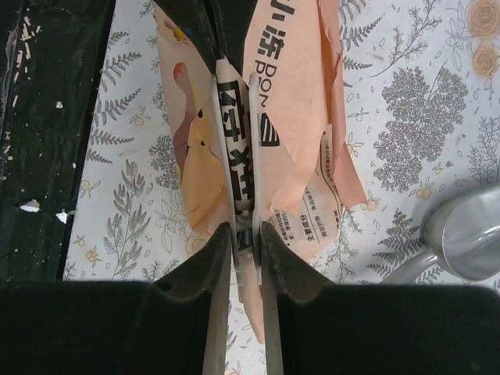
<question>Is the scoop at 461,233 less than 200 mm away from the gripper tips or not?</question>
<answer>no</answer>
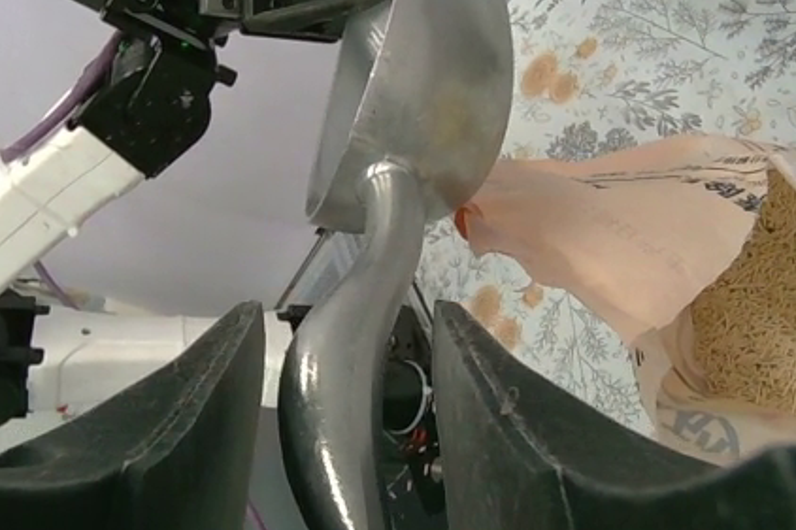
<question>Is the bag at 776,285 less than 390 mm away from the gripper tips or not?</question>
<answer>yes</answer>
